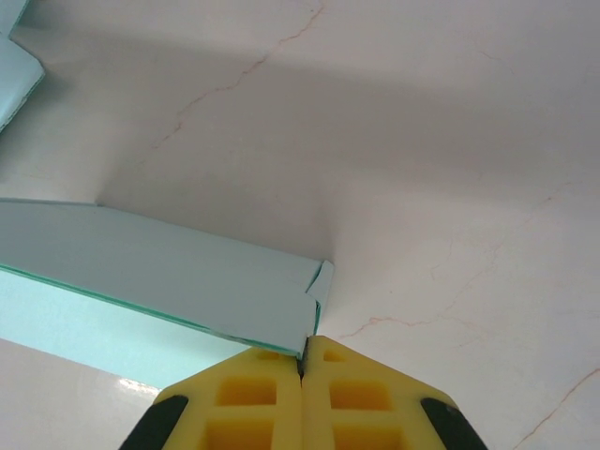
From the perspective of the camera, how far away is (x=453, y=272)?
205 mm

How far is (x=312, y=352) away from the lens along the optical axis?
82 mm

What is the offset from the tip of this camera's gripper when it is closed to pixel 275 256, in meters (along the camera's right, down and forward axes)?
(-0.014, -0.016, 0.109)

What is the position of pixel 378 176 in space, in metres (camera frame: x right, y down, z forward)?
(0.046, -0.028, 0.210)

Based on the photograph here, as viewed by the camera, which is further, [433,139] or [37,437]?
[37,437]

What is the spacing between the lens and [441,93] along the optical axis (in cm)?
20.6

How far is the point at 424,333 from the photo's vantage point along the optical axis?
20.7 centimetres

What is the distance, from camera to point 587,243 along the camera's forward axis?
0.646 ft

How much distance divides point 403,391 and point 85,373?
0.769 feet

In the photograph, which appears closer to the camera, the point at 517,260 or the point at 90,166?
the point at 517,260

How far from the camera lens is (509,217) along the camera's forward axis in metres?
0.20

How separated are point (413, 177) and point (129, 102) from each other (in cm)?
17.9

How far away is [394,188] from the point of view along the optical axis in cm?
20.9

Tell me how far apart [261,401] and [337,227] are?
14.7 centimetres

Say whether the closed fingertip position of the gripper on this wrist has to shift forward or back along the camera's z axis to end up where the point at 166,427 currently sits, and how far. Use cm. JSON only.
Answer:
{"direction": "back", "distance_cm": 3.9}

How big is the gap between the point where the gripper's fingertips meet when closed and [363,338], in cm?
12.6

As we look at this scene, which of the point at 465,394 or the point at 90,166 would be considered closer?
the point at 465,394

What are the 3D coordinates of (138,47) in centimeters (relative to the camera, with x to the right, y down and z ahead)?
(-10.0, -11.1, 22.8)

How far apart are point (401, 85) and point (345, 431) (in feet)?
0.64

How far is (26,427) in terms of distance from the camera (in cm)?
23.5

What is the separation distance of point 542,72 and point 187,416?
0.777 feet

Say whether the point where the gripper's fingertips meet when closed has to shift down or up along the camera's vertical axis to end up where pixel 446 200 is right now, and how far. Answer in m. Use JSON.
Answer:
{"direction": "up", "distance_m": 0.048}

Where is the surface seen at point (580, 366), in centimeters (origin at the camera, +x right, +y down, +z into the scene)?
(15.3, 7.6, 19.7)

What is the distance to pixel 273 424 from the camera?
57 mm

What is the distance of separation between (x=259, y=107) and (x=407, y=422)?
0.20 metres
